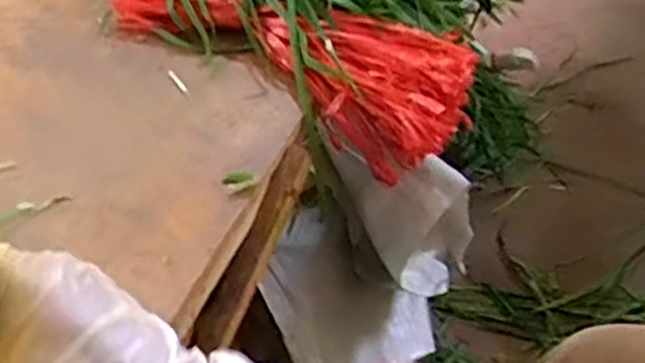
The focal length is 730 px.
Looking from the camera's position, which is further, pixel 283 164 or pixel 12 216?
pixel 283 164

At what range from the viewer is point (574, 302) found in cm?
98.9

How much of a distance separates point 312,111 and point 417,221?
7.26 inches

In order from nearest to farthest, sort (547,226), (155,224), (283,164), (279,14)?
(155,224)
(283,164)
(279,14)
(547,226)

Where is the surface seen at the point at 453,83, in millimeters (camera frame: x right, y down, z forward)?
(101, -77, 583)

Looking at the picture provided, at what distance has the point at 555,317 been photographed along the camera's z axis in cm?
96.3

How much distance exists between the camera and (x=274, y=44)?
621mm

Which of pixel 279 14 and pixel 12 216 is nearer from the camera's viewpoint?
pixel 12 216

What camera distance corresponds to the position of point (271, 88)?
61.7 centimetres

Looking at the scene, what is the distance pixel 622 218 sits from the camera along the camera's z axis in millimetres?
1062

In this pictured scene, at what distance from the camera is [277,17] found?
2.068 feet

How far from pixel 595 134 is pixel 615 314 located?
0.377 meters

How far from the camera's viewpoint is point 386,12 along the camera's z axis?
0.627 meters

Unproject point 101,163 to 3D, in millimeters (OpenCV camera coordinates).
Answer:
(-170, -14, 547)

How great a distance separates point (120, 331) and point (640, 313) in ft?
2.838

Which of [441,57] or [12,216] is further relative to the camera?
[441,57]

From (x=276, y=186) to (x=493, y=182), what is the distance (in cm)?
62.9

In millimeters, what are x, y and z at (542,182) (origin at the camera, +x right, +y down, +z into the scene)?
(320, 1, 1113)

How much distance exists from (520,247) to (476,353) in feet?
0.763

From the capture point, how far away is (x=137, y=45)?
2.146 feet

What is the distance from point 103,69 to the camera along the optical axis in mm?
630

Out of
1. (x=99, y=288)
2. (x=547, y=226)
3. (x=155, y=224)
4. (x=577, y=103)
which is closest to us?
(x=99, y=288)

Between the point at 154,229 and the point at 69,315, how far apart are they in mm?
275
